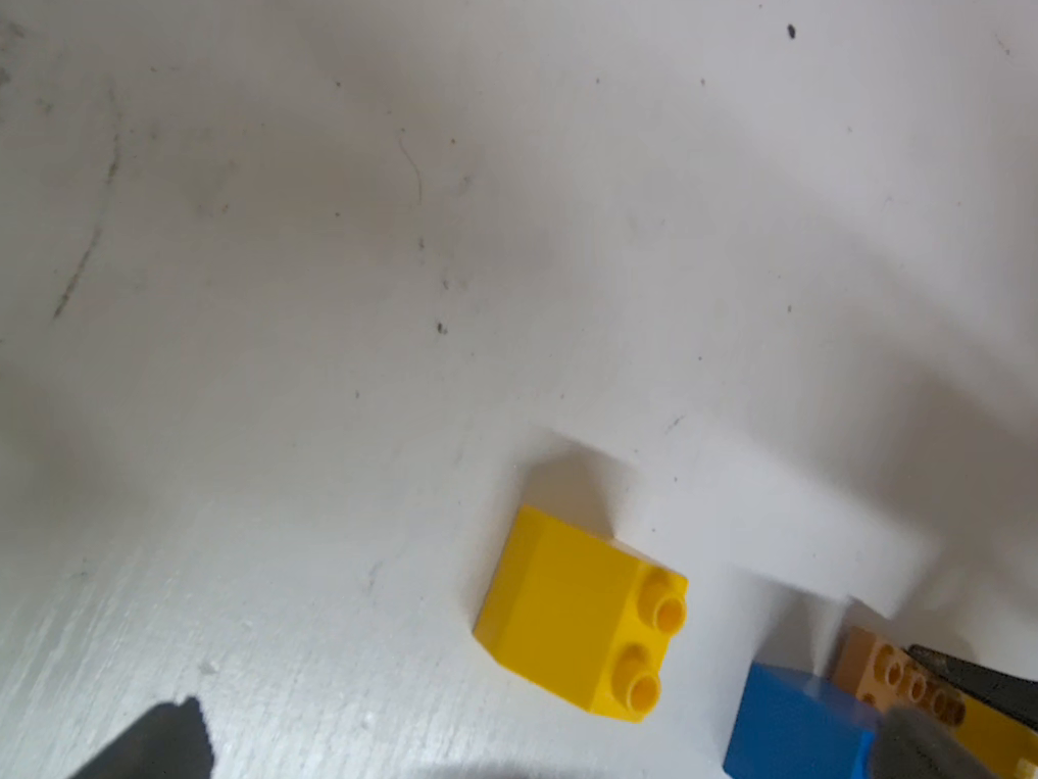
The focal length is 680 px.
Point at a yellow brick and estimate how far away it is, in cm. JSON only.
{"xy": [584, 614], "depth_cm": 14.7}
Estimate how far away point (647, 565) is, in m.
0.147
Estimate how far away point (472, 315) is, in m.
0.153
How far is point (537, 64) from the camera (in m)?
0.156
